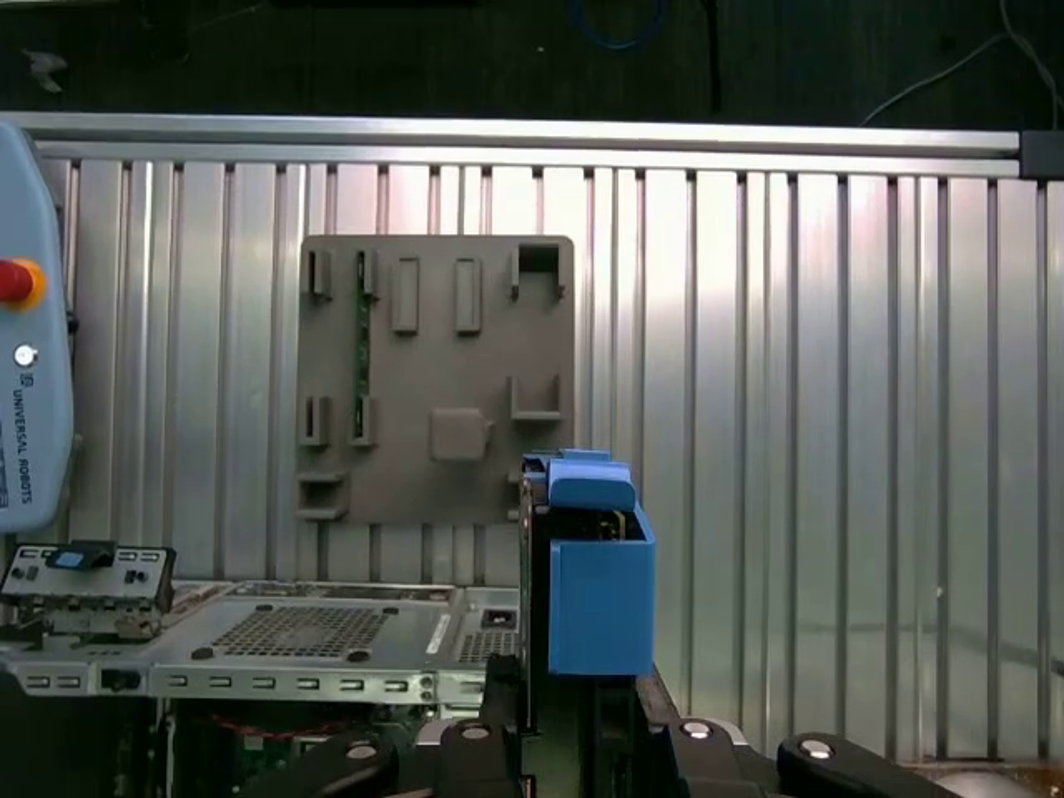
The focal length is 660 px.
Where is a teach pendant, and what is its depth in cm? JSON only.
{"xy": [32, 331], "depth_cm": 45.7}
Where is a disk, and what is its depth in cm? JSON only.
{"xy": [591, 574], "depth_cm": 12.0}
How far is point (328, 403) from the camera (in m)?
0.487
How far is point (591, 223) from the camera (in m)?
0.508
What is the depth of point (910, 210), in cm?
51.2
